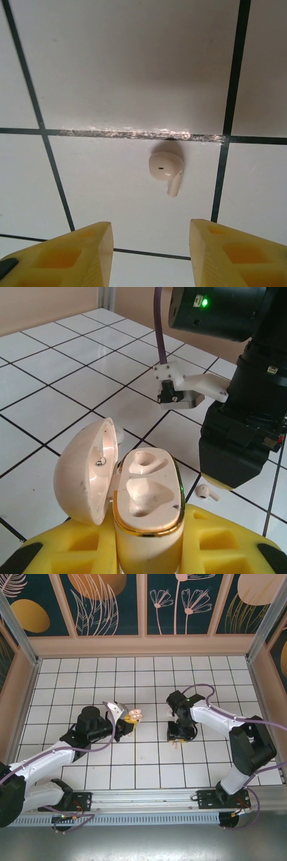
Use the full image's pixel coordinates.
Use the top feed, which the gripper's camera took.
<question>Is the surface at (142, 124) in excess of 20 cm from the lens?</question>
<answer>no</answer>
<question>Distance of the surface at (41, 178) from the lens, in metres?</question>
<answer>The distance from the camera to the surface at (41, 178) is 0.154 m.</answer>
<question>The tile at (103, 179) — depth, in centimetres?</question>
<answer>The z-distance from the camera to the tile at (103, 179) is 14.5 cm.</answer>
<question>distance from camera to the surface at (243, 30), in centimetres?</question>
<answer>Along the camera's viewing axis, the surface at (243, 30) is 9.3 cm out.</answer>
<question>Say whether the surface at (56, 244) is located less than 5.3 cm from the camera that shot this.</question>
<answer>no</answer>
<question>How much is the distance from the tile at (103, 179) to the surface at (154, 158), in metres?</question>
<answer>The segment joining the tile at (103, 179) and the surface at (154, 158) has a length of 0.039 m.</answer>
